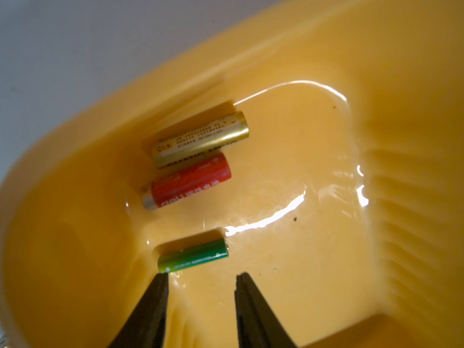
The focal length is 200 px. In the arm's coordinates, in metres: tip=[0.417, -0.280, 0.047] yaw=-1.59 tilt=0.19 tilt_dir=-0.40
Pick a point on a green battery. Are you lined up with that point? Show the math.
Green battery: pixel (201, 254)
Going straight down, the gripper lands at: (200, 242)
Gap right in the image ~ 0.000 m
Gap up in the image ~ -0.006 m
Image right, in the arm's axes = (cos(yaw), sin(yaw)) = (cos(-1.59), sin(-1.59)) = (-0.019, -1.000)
Image up, in the arm's axes = (-sin(yaw), cos(yaw)) = (1.000, -0.019)
Move = gap right * image right + gap up * image up = 0.000 * (-0.019, -1.000) + (-0.006) * (1.000, -0.019) = (-0.006, 0.000) m
Goal = tip + move = (0.417, -0.280) + (-0.006, 0.000) = (0.411, -0.280) m
Distance to move = sqrt((-0.006)**2 + 0.000**2) = 0.006 m
Lined up (within 0.02 m)? 0.006 < 0.02, so yes
